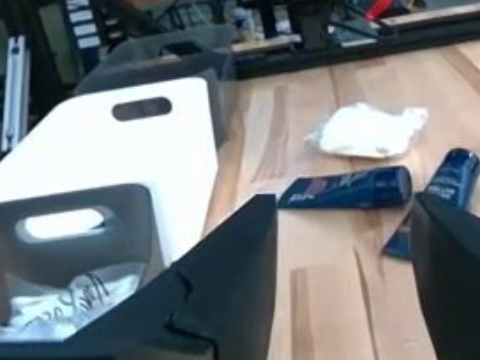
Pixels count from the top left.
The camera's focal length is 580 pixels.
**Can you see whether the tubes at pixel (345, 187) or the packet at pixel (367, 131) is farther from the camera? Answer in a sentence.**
The packet lies farther out.

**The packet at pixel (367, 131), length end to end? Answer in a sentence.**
I'd put the packet at pixel (367, 131) at 8.7 cm.

